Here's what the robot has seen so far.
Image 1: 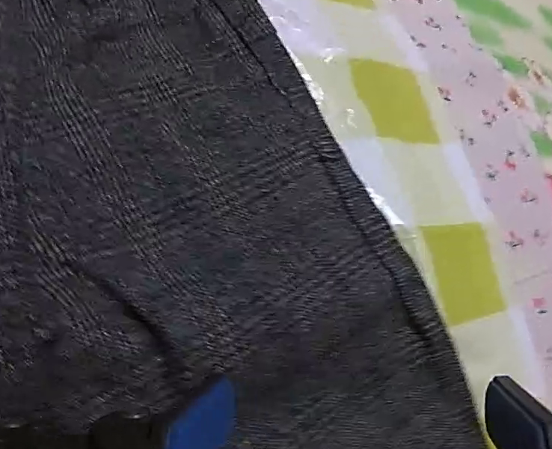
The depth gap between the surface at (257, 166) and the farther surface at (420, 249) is 4.1 cm.
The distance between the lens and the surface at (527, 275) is 32.1 cm.
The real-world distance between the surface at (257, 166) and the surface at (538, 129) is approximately 28.8 cm.
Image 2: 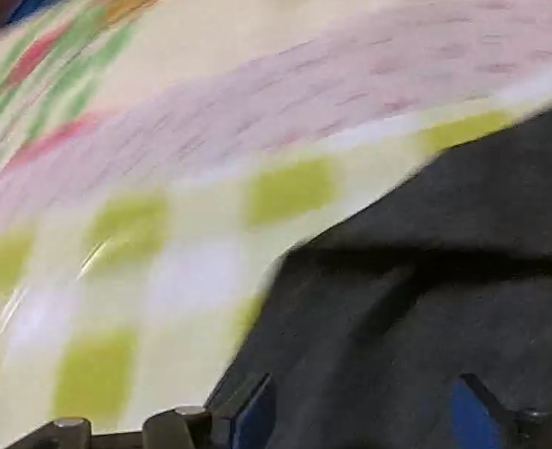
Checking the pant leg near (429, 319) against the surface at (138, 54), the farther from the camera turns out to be the surface at (138, 54).
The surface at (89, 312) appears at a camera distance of 30.8 cm.
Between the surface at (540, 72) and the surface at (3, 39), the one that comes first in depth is the surface at (540, 72).
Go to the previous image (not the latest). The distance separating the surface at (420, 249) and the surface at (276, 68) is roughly 11.4 cm.
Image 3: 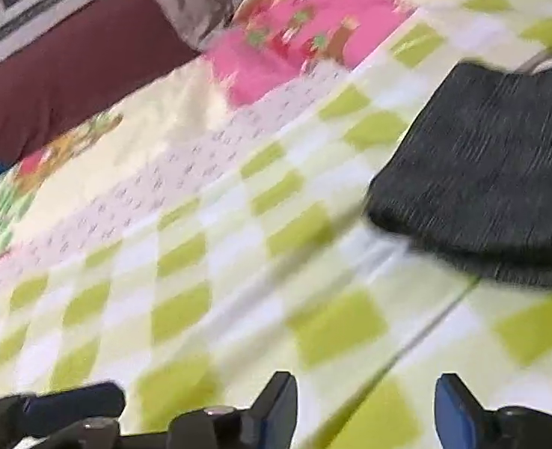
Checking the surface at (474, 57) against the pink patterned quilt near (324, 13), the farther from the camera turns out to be the pink patterned quilt near (324, 13).
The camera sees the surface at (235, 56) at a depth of 94.9 cm.
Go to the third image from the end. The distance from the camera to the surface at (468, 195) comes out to 31.6 cm.
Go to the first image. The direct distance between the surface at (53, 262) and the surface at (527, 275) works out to 27.5 cm.
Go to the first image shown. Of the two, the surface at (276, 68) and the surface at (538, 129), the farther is the surface at (538, 129).
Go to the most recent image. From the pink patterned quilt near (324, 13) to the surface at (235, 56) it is 22.6 cm.
